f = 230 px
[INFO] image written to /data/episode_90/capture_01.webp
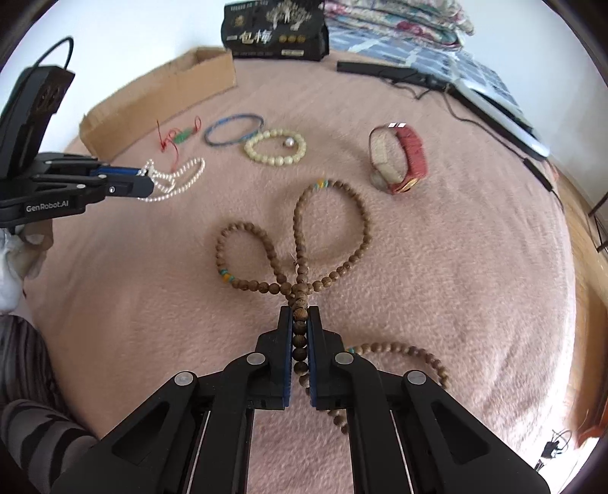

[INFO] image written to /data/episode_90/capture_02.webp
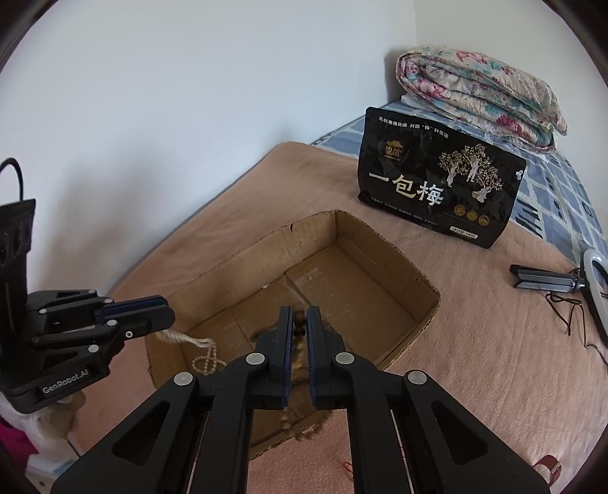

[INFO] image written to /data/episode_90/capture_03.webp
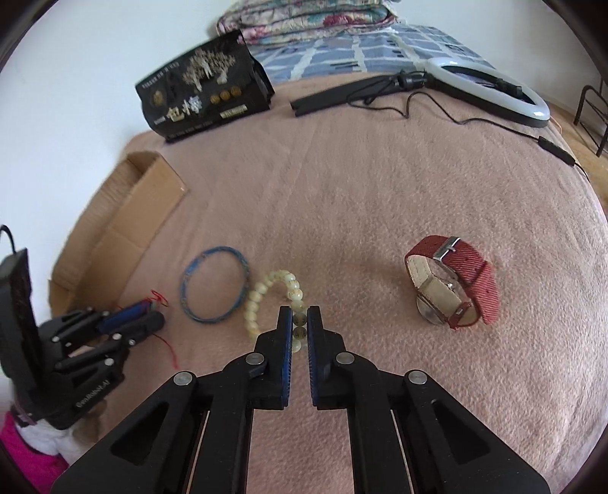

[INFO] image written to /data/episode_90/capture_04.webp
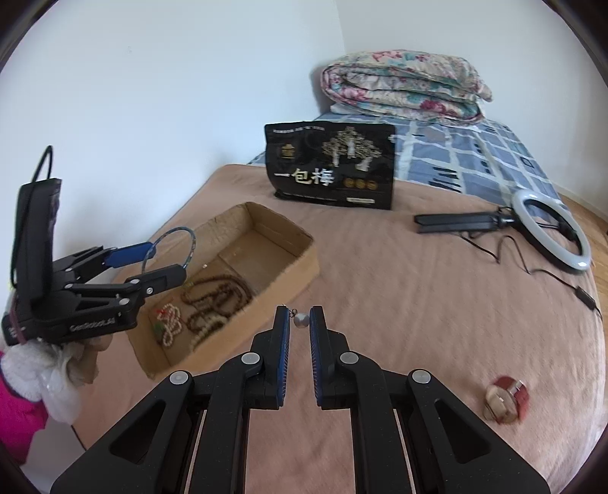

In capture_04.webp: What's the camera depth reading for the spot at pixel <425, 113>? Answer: Around 746 mm
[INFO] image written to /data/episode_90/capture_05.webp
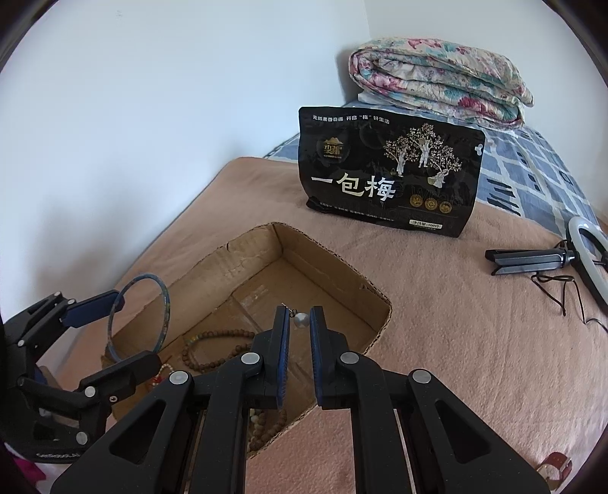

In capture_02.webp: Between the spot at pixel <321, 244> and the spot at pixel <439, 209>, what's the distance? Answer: Around 174 mm
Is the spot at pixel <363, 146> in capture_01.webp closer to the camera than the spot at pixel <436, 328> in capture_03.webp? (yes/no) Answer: No
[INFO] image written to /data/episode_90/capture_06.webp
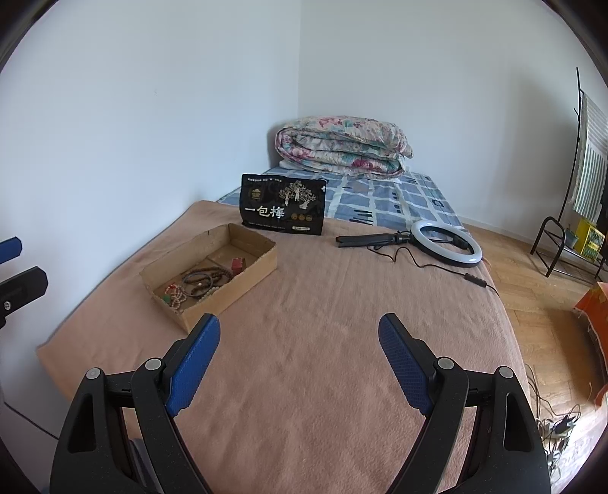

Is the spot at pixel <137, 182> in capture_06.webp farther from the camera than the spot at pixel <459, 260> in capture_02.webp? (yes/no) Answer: Yes
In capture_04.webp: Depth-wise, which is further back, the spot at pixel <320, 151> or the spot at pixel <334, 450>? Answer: The spot at pixel <320, 151>
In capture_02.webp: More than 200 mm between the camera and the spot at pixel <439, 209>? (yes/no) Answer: Yes
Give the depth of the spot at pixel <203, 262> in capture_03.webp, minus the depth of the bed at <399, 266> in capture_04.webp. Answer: -102 mm
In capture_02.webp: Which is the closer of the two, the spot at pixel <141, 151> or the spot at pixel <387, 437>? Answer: The spot at pixel <387, 437>
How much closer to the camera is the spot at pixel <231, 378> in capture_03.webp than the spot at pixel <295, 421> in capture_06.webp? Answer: 185 mm
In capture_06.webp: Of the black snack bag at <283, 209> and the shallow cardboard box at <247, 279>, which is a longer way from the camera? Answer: The black snack bag
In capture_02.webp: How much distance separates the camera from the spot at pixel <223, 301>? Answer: Around 259 mm
